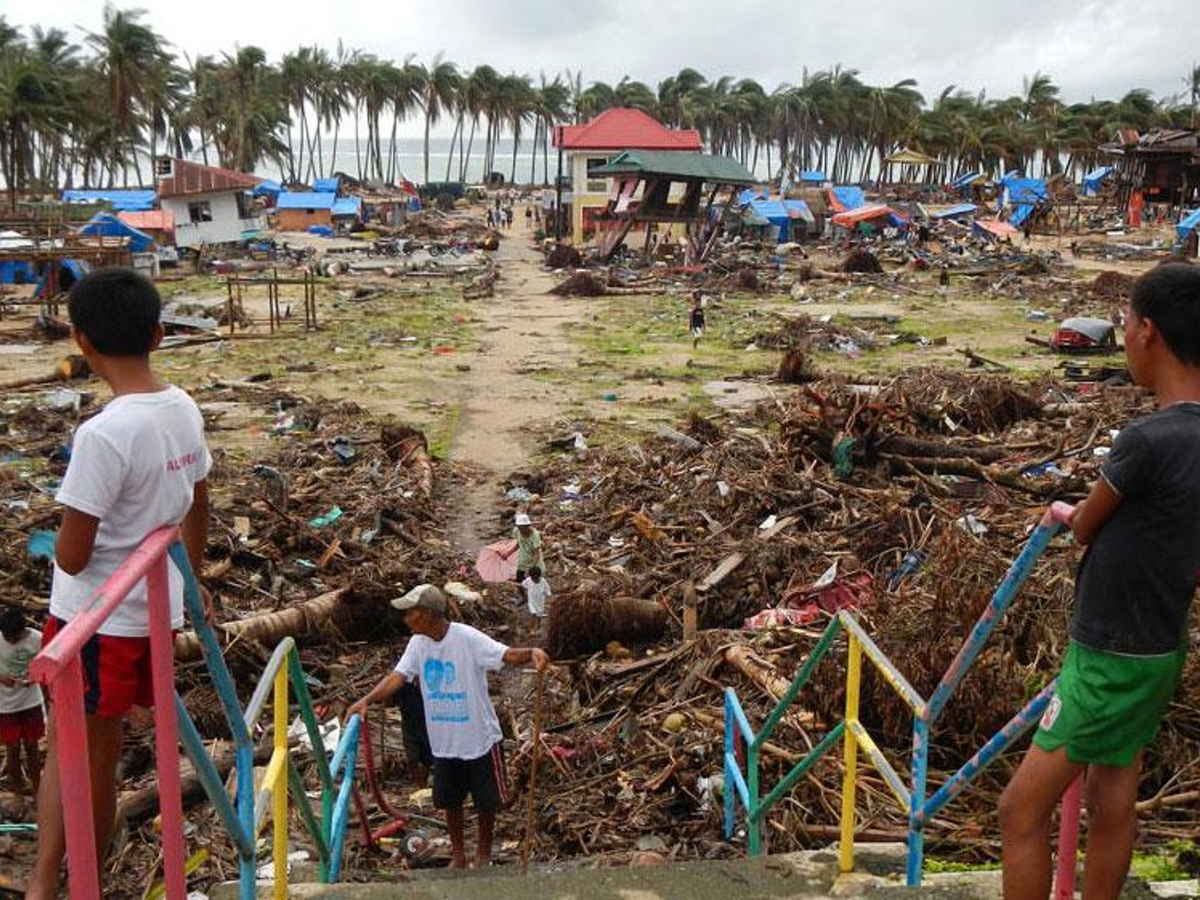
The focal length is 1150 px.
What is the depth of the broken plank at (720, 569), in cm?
832.0
